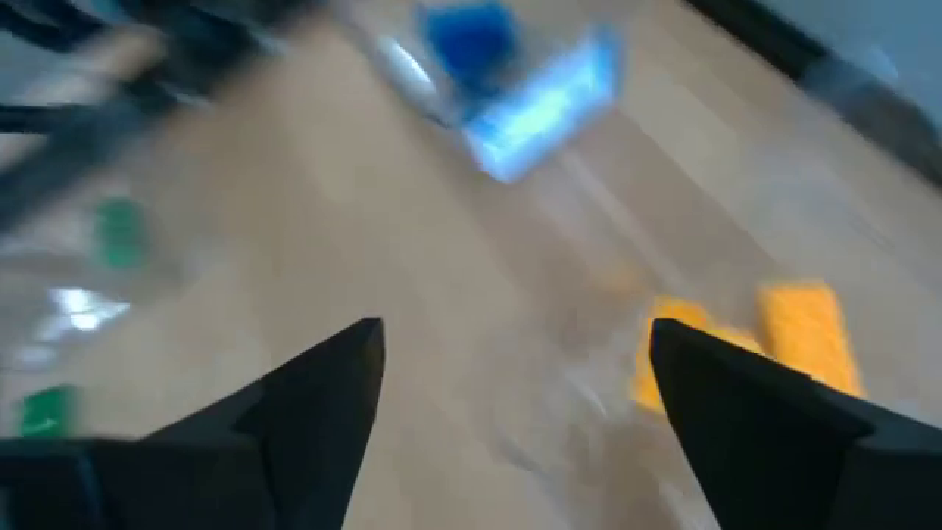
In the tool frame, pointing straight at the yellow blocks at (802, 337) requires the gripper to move down.
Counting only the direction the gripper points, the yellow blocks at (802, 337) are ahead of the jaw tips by 116mm.
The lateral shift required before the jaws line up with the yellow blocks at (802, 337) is 160mm right.
